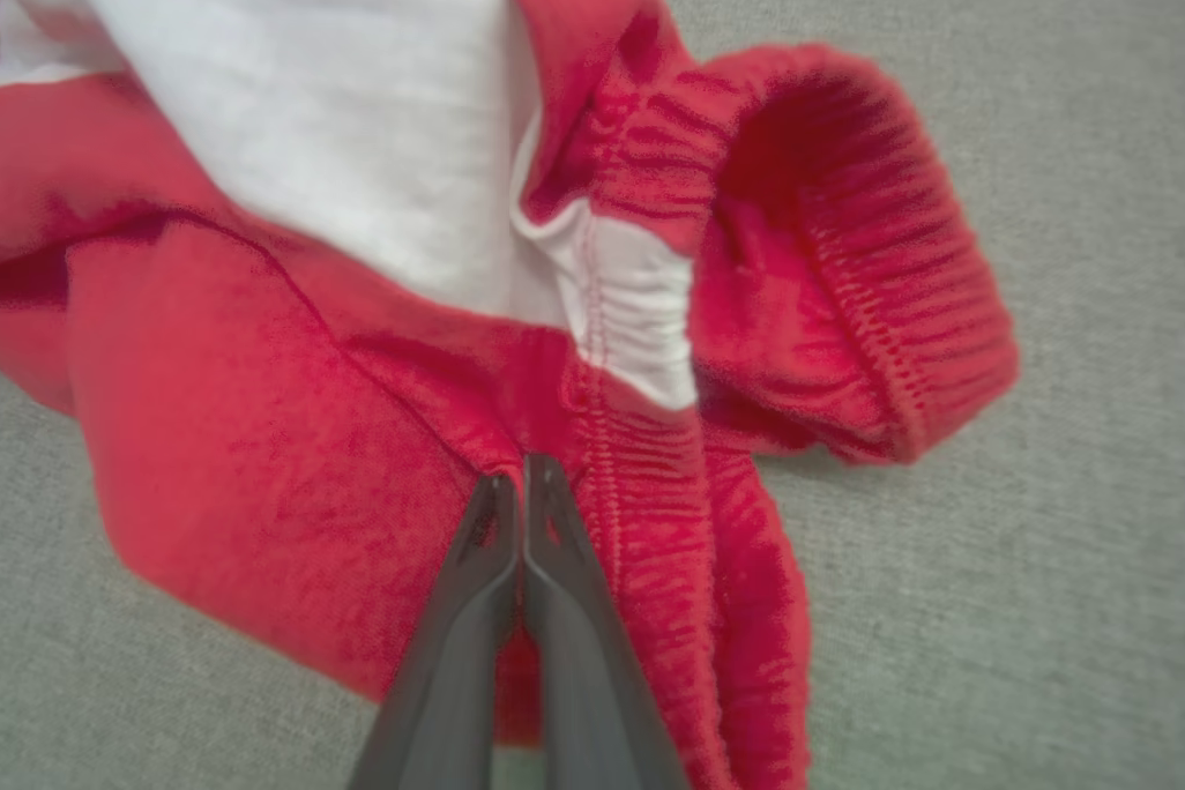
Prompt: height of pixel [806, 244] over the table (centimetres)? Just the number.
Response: 1.9

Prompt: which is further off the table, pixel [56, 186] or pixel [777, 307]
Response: pixel [56, 186]

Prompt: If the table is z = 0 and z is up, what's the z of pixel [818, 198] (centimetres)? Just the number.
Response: 2.5

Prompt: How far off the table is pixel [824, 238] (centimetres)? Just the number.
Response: 2.1

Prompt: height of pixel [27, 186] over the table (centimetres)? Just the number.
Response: 3.9

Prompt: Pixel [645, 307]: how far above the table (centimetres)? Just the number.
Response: 2.8

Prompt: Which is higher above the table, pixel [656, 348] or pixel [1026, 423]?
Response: pixel [656, 348]

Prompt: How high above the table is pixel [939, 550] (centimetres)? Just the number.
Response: 0.0

